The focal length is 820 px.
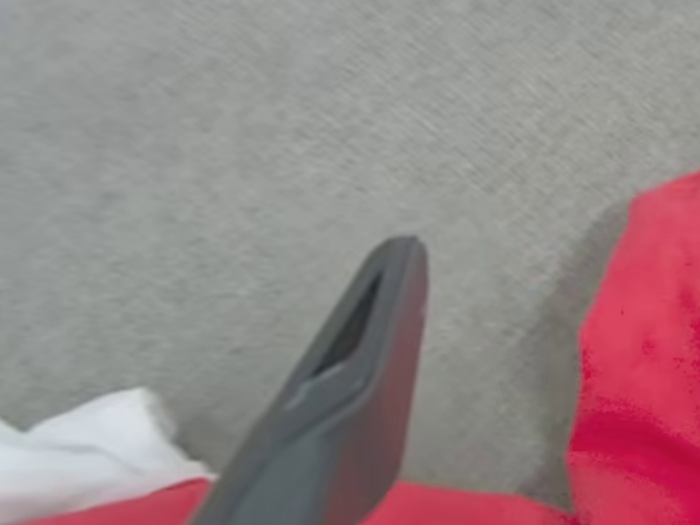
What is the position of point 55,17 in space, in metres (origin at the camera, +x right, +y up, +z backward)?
(-0.097, 0.084, -0.306)

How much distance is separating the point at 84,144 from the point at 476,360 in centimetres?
13.8

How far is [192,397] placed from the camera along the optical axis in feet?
0.753

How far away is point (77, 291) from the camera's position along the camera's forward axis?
0.251 meters

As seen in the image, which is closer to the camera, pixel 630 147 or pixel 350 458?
pixel 350 458

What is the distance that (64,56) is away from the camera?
0.971ft

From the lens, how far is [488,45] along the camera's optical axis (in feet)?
0.852

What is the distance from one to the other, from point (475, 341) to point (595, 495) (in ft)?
0.187

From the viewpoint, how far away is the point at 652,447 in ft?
0.571

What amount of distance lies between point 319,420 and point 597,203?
0.545 feet

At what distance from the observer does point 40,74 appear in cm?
29.4

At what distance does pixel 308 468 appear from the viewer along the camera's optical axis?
0.076 meters

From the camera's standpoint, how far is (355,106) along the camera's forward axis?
0.850ft

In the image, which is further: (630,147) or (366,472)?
(630,147)

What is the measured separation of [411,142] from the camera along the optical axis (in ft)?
0.815

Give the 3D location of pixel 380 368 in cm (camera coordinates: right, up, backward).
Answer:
(0.3, -1.0, -8.6)

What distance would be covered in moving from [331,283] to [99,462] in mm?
65

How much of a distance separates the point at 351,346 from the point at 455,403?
13.0cm

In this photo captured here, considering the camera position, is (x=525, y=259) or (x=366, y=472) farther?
(x=525, y=259)

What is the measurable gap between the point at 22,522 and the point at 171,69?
139 millimetres

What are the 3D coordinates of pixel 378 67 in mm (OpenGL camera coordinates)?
(8, 61, -264)
